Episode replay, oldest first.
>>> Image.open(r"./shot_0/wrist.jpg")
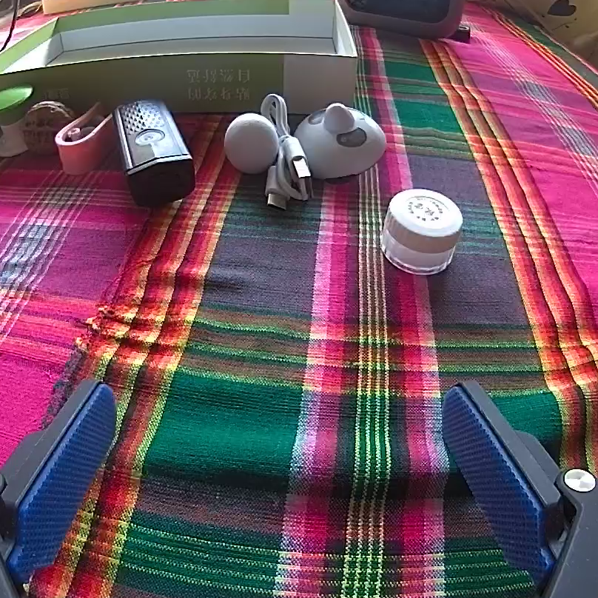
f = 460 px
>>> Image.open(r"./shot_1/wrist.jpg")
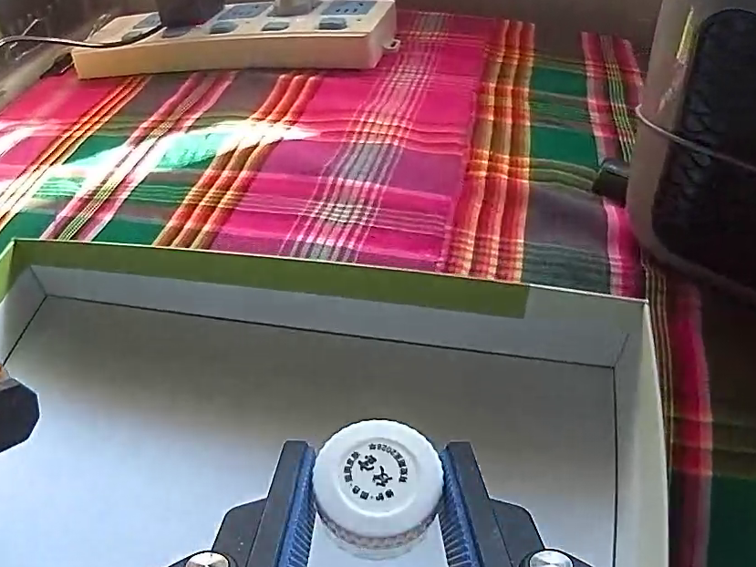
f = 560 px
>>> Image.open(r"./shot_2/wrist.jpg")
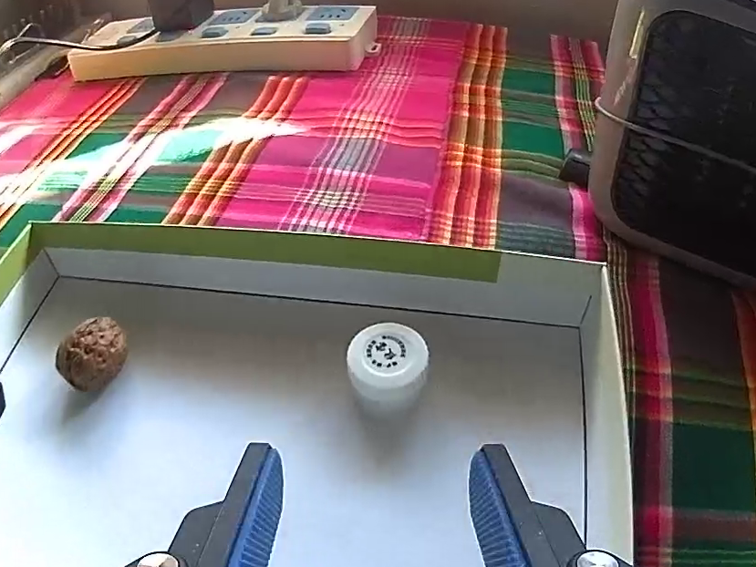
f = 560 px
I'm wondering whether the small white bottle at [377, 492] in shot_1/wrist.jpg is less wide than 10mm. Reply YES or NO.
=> NO
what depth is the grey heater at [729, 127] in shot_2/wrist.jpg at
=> 170mm or so.
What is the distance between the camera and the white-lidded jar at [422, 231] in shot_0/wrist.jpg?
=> It's about 143mm away.
